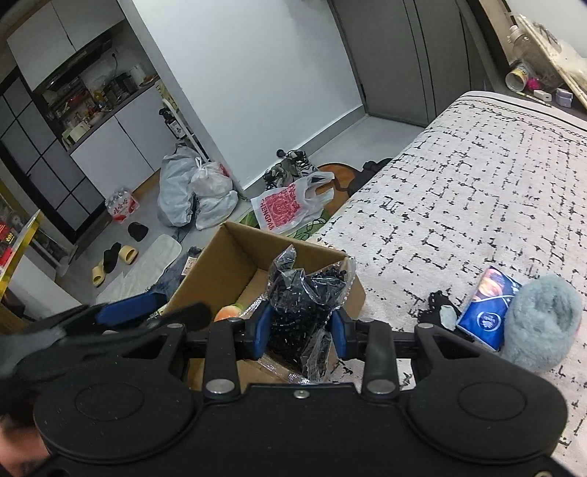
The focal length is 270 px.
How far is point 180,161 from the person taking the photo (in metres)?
1.290

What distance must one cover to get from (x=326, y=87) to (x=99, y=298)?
72.09 inches

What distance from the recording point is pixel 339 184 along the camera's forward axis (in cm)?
116.6

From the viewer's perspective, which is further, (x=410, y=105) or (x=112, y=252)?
(x=112, y=252)

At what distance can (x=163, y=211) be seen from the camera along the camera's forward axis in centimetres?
131.5

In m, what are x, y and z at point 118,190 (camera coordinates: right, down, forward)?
(-1.529, -0.429, 1.897)

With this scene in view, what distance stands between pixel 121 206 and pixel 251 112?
1.412m

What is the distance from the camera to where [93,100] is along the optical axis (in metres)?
1.699

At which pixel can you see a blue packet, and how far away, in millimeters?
(486,308), 215 millimeters

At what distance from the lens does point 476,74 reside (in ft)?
2.702

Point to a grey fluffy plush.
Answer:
(539,326)

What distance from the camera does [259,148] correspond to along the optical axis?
4.193ft

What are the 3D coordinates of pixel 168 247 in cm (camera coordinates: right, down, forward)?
(-70.9, 3.0, 134.5)

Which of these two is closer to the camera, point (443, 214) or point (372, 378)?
point (372, 378)

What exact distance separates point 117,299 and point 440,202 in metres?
1.561

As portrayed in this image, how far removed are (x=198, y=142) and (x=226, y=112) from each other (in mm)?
320

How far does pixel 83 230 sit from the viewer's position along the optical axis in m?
2.207

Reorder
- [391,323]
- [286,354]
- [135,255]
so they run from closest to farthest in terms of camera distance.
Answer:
[286,354] < [391,323] < [135,255]

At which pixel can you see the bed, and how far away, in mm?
(458, 176), 355 mm

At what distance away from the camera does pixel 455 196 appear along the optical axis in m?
0.335
